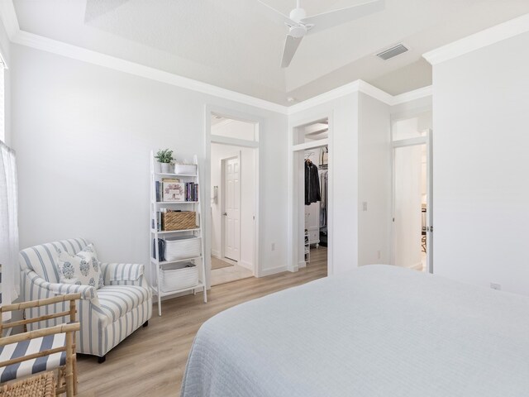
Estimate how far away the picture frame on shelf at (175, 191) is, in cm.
310.4
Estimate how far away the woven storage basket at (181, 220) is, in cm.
309.0
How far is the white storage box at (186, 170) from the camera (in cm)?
316.2
